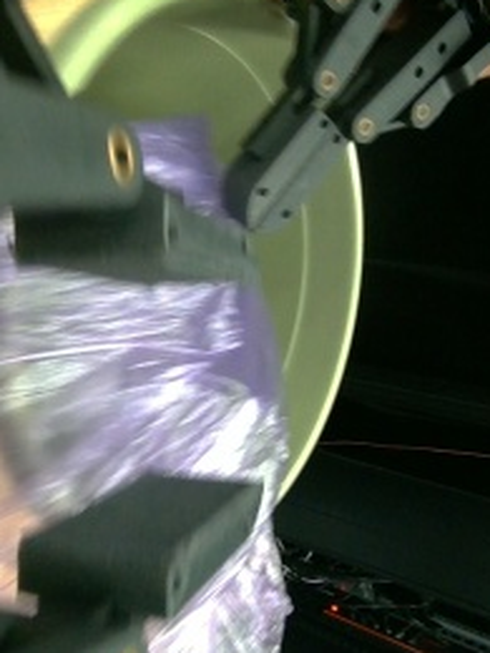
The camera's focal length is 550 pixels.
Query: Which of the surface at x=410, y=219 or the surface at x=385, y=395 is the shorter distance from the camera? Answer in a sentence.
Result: It's the surface at x=410, y=219.
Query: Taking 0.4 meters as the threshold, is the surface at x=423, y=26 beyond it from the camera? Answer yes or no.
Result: No.
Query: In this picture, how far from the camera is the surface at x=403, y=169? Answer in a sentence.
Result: That's 1.28 meters.
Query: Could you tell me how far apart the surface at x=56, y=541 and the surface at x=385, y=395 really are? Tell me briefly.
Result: 1.59 meters
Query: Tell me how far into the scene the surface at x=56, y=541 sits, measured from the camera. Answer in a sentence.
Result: I'd estimate 0.07 meters.
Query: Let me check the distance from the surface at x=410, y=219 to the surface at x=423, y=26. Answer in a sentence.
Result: That's roughly 1.23 meters.
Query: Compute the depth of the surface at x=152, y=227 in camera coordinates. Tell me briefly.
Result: 0.07 meters or so.
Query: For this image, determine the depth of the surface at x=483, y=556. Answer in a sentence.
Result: The surface at x=483, y=556 sits about 1.40 meters away.
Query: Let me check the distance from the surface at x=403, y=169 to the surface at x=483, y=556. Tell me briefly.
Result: About 1.01 meters, straight-line.
